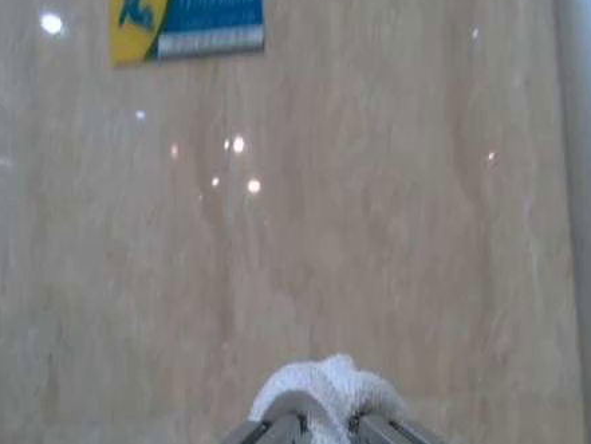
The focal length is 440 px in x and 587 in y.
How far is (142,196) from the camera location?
34.1 cm

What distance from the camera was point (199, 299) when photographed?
331 mm

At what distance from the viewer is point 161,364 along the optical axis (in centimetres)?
32.6

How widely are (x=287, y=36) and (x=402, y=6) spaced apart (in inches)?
3.65

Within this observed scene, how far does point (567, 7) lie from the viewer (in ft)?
1.11

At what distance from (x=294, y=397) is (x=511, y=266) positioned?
226 millimetres

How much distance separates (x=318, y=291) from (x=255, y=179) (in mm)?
81

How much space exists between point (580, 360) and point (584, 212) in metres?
0.08

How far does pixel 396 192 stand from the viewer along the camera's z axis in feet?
1.10

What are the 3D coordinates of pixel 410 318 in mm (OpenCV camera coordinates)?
(88, 55, 324)

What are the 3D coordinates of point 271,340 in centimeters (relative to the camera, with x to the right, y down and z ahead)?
(-1.8, 6.7, 32.5)

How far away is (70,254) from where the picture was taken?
338mm

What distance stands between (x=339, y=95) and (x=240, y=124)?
7.9cm

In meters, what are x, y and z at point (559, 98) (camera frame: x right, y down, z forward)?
(0.206, -0.072, 0.340)

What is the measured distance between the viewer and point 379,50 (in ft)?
1.14

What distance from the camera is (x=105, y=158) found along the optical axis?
345mm

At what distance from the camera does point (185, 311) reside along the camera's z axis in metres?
0.33

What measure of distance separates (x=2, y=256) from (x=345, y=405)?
0.30m
